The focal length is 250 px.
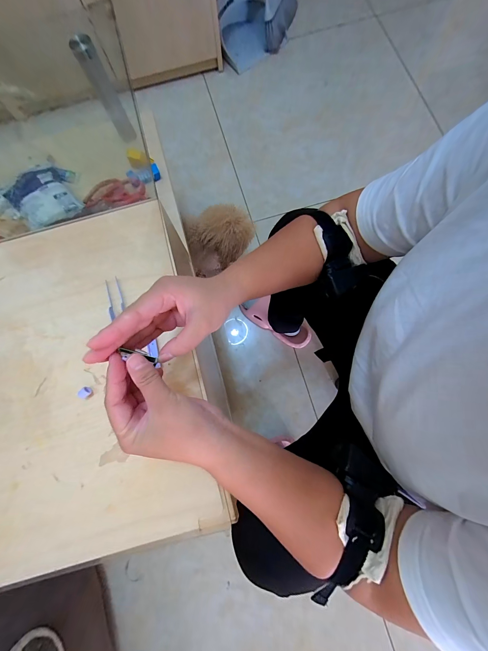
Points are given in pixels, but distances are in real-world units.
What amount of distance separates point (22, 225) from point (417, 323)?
0.75 metres

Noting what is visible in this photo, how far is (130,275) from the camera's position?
0.34 m

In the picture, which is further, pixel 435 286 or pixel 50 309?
pixel 50 309

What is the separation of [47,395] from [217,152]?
1.13 meters

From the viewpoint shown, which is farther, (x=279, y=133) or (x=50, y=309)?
(x=279, y=133)

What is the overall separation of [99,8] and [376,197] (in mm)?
618

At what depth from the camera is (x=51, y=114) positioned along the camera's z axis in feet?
3.65

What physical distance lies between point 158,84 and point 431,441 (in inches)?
61.83

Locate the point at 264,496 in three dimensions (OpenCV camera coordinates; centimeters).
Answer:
(1.9, 15.7, 23.0)

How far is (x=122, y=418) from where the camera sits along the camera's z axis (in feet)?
0.69

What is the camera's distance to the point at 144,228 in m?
0.35

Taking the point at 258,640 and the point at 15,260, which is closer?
the point at 15,260

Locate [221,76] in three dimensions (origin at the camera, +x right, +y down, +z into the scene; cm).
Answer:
(-11.2, -122.3, 122.6)

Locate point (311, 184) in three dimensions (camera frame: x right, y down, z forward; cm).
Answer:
(27.5, -57.3, 102.0)

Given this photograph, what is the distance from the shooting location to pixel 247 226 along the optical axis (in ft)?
2.21

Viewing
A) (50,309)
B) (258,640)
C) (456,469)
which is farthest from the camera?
(258,640)

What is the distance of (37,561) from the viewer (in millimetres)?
277

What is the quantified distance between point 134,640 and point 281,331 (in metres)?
0.96

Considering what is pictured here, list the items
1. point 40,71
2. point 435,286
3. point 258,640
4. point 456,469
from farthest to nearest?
1. point 40,71
2. point 258,640
3. point 435,286
4. point 456,469

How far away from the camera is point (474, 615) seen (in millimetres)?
163

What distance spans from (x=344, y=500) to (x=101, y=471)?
275mm

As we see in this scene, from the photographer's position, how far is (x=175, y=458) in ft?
0.70

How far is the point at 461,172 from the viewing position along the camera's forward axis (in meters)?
0.20
